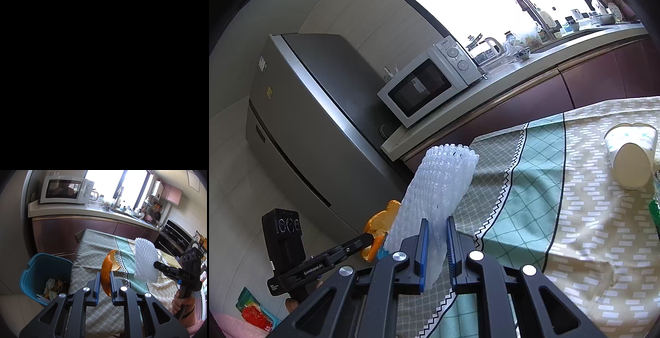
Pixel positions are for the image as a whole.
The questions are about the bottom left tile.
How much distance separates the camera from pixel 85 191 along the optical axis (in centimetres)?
53.2

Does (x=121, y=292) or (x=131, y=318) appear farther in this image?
(x=121, y=292)

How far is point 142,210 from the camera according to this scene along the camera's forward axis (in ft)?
5.16

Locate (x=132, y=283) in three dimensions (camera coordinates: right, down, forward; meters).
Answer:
(0.089, 0.095, 0.232)

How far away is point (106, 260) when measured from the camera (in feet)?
0.43

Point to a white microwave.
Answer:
(66, 189)

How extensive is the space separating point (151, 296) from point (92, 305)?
0.196 feet

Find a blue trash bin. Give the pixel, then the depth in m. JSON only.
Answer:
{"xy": [39, 273], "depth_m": 0.261}

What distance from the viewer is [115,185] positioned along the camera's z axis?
3.317 feet

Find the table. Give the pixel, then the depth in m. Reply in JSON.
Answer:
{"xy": [98, 252], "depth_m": 0.299}

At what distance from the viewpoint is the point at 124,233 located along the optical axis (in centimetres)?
90.5

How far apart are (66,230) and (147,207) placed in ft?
6.56

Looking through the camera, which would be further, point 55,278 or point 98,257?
point 55,278

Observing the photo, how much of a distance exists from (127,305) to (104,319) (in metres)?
0.13

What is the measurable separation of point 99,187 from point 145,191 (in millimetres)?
1237

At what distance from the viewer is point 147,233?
51.30 inches

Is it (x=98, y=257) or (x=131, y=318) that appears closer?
(x=131, y=318)

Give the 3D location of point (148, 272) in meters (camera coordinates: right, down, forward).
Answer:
(0.095, 0.043, 0.152)

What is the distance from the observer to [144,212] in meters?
1.63

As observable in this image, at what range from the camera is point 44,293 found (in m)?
0.28
